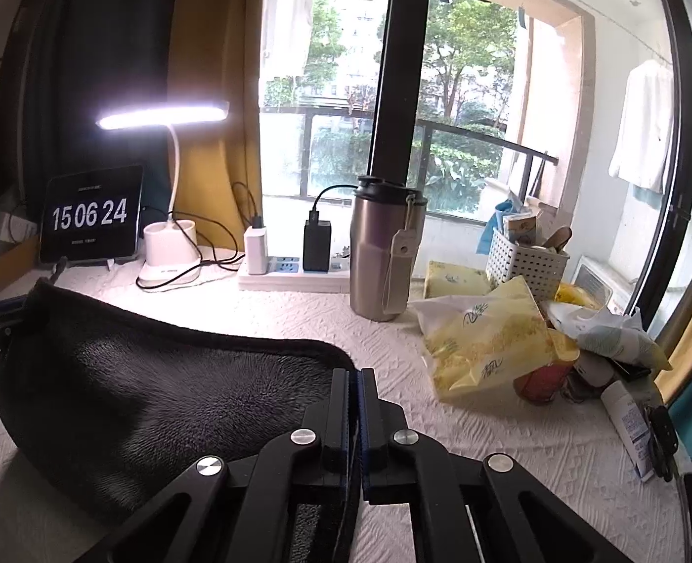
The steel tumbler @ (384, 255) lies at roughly 13.3 in from the camera.
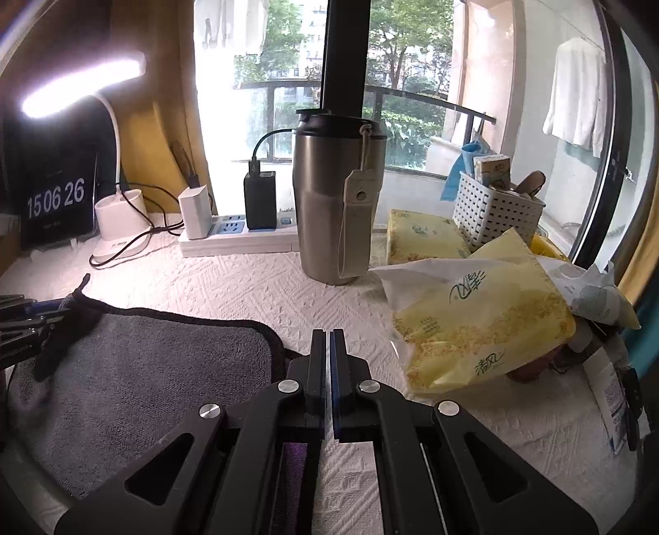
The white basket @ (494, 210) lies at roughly 9.3 in from the camera.
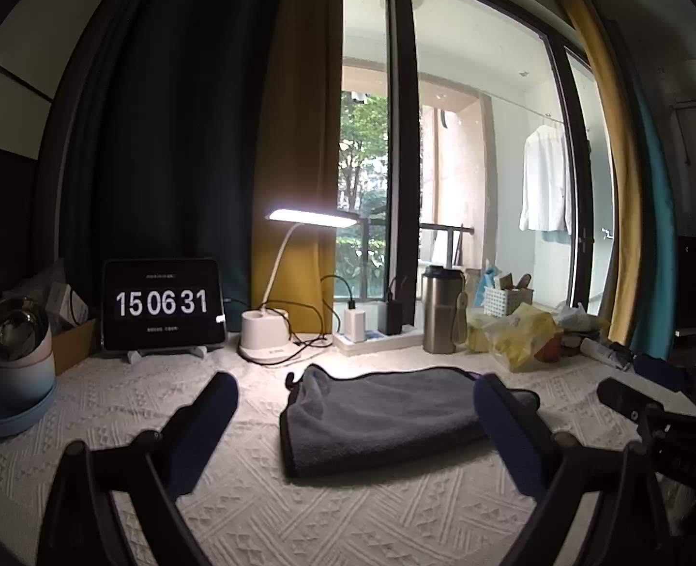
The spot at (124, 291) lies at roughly 17.5 in from the camera.
